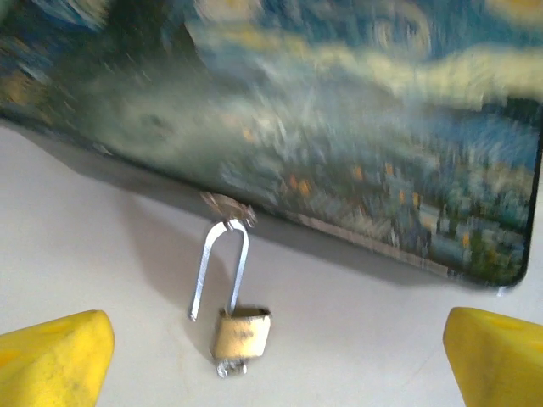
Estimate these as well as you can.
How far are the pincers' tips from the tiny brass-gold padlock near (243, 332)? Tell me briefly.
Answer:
Looks like 9 centimetres.
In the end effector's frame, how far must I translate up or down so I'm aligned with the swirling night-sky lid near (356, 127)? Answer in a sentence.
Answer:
The gripper should go 4 centimetres up.
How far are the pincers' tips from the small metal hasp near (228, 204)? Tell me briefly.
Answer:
Looks like 6 centimetres.
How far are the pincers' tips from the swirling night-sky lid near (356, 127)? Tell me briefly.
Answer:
Looks like 9 centimetres.
